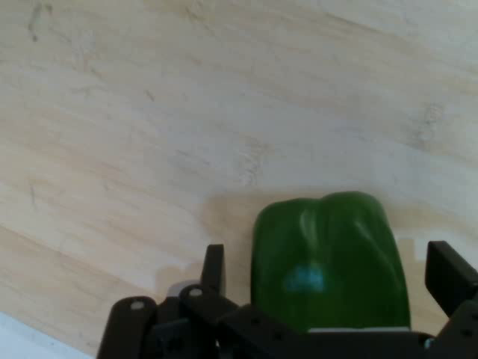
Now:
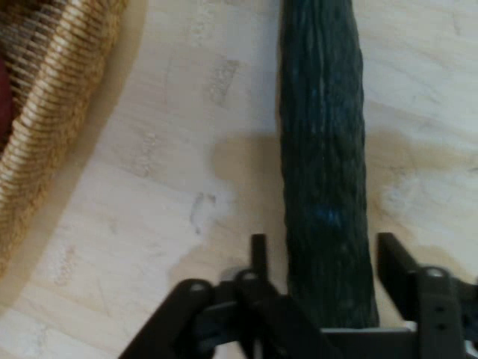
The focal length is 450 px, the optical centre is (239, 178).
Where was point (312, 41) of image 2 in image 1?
out of view
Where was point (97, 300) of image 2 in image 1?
out of view
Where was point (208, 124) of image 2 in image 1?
out of view
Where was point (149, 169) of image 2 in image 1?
out of view
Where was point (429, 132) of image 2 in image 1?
out of view
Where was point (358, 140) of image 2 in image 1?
out of view
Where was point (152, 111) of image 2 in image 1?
out of view
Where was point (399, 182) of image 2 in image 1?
out of view
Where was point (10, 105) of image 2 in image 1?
out of view
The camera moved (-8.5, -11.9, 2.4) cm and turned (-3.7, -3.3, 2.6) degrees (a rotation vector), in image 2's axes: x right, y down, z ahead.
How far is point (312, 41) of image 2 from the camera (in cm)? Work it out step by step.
In image 1: out of view, so can't triangulate
Depth by eye ~ 17.6 cm
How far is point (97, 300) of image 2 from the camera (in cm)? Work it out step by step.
In image 1: out of view, so can't triangulate
Depth by eye ~ 24.9 cm
